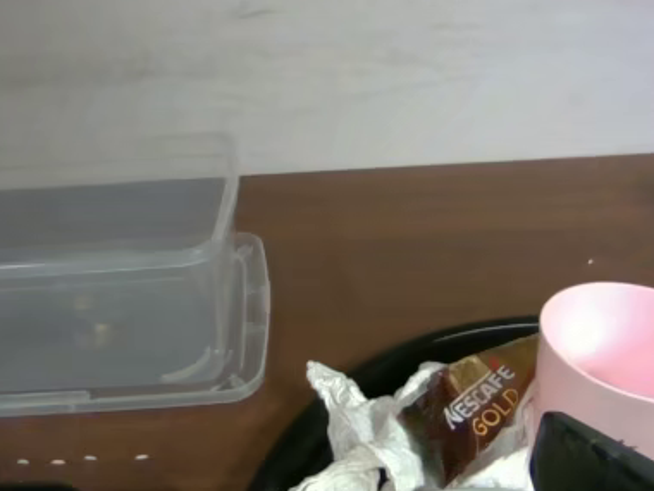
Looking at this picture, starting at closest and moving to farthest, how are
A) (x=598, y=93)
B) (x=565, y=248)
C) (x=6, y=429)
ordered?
(x=6, y=429)
(x=565, y=248)
(x=598, y=93)

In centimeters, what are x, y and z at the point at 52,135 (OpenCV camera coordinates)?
(-30.3, -12.2, 58.7)

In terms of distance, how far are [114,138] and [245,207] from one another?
174 millimetres

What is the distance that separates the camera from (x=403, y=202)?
1.826 feet

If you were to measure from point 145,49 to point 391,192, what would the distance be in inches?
11.35

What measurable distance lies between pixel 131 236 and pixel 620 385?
1.221 feet

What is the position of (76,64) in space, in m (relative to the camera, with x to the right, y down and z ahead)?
(-0.258, -0.187, 0.552)

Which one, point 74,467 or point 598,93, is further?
point 598,93

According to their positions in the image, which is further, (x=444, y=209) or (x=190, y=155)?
(x=190, y=155)

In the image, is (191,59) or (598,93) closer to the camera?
(191,59)

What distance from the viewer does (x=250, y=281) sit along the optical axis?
0.43 m

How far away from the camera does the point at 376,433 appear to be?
0.26 meters

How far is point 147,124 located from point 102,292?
35.1 cm

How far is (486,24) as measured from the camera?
56.2 centimetres

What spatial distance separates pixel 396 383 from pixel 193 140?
382mm

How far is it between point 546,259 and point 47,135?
514mm

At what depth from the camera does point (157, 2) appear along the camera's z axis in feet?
1.74

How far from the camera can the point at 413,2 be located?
0.55m

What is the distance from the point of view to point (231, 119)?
59.2cm

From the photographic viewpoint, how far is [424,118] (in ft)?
1.99

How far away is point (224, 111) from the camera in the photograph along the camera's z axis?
587mm

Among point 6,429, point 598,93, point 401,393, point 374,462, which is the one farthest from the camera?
point 598,93

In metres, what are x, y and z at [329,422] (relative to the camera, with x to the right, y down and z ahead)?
(0.001, 0.088, 0.279)
